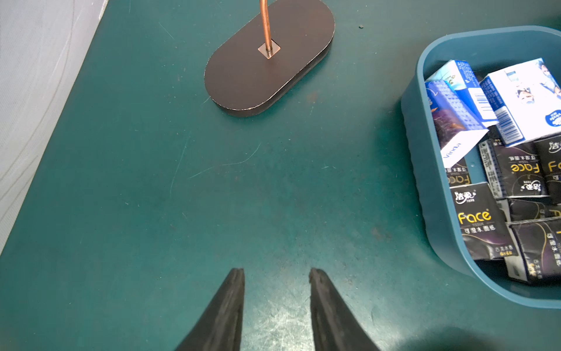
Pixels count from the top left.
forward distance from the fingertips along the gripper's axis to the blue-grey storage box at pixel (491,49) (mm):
188
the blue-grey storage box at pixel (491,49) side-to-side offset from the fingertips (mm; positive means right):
238
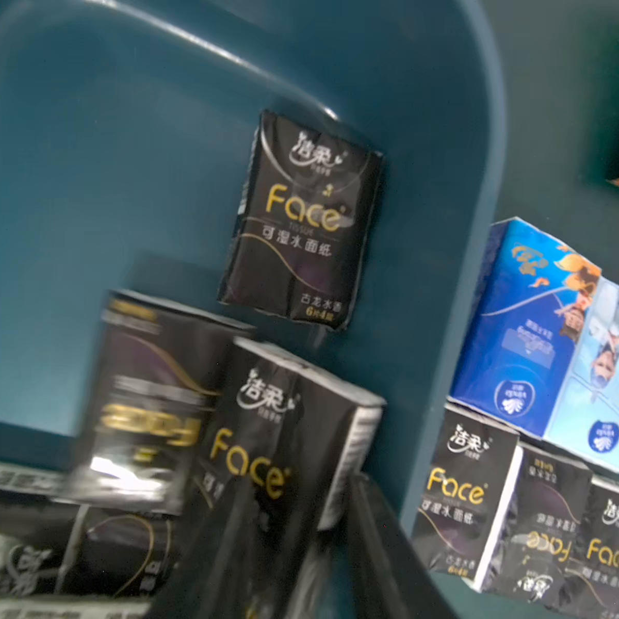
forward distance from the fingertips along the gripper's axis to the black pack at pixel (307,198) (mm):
66
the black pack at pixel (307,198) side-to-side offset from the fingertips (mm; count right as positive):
6
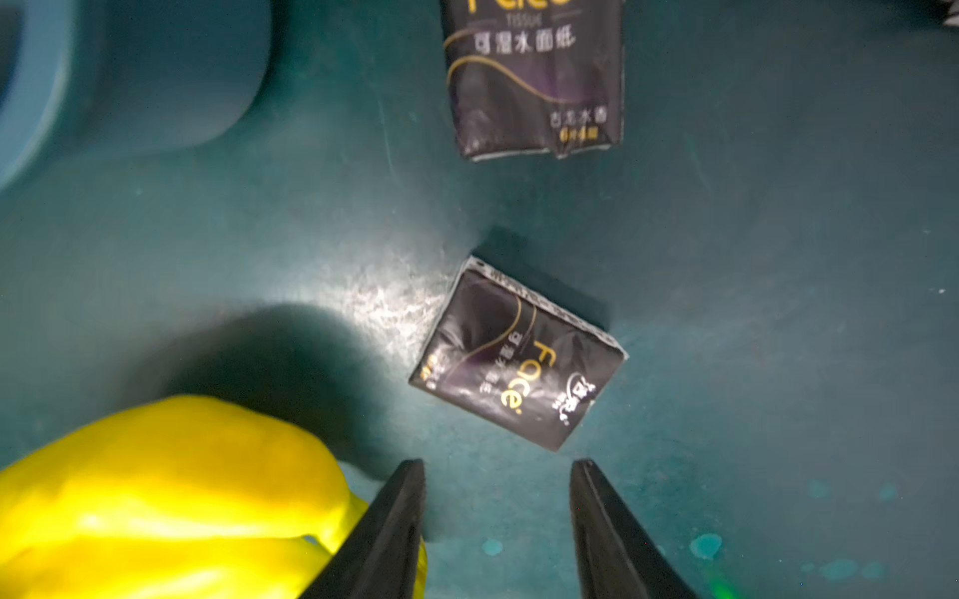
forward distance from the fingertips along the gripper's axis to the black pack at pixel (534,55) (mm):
42
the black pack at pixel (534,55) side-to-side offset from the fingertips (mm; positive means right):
12
